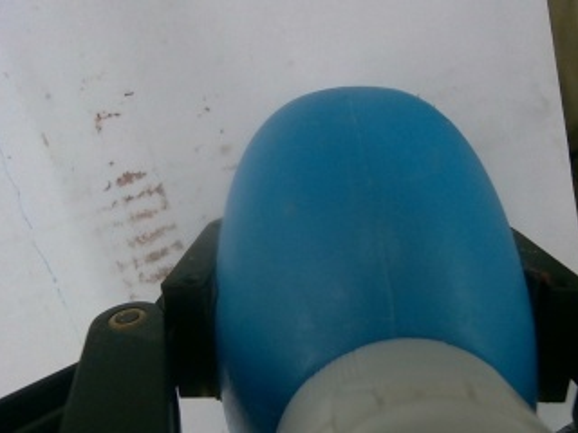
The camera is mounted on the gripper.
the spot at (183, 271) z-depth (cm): 8.3
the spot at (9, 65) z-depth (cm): 20.9
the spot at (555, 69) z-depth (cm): 20.6
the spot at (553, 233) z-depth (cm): 21.8
